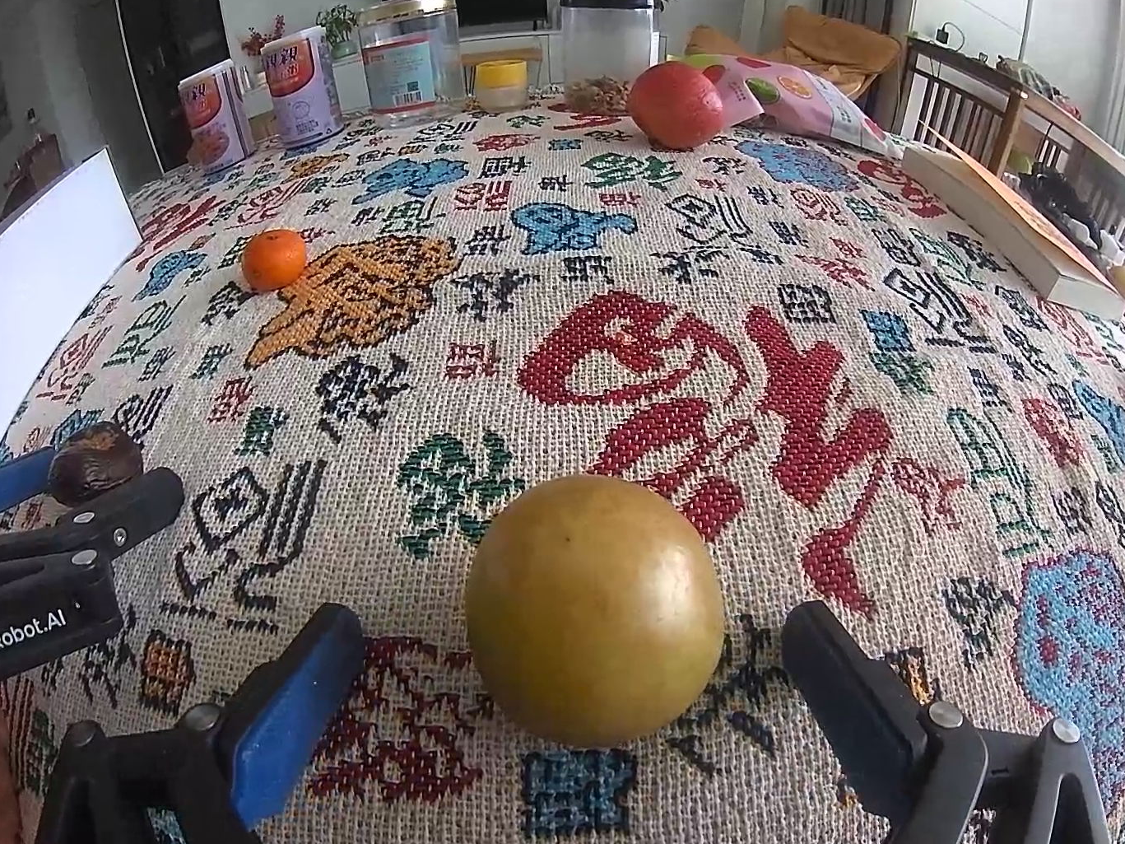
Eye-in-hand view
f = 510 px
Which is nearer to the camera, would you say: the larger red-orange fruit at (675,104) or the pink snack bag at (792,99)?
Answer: The larger red-orange fruit
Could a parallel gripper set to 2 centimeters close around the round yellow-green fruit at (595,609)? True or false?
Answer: False
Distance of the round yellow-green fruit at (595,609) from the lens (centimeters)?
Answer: 7.2 centimeters
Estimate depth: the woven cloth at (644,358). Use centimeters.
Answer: 16.4 centimeters
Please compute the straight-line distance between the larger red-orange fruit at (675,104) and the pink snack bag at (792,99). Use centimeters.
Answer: 14.7 centimeters
